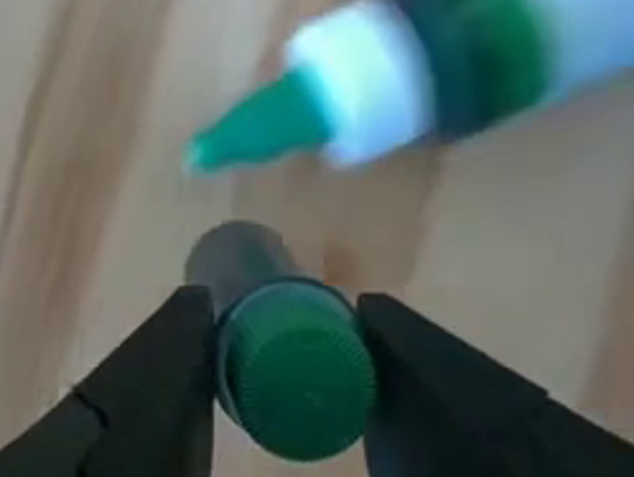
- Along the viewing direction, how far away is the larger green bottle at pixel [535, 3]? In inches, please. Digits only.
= 5.5
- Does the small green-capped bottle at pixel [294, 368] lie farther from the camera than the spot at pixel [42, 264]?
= No.
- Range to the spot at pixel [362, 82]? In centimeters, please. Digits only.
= 14.1
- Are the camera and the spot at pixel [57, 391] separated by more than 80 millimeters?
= Yes.
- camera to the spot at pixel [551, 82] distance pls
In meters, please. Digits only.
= 0.147
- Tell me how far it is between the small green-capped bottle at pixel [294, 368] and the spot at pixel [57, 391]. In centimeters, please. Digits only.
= 9.0
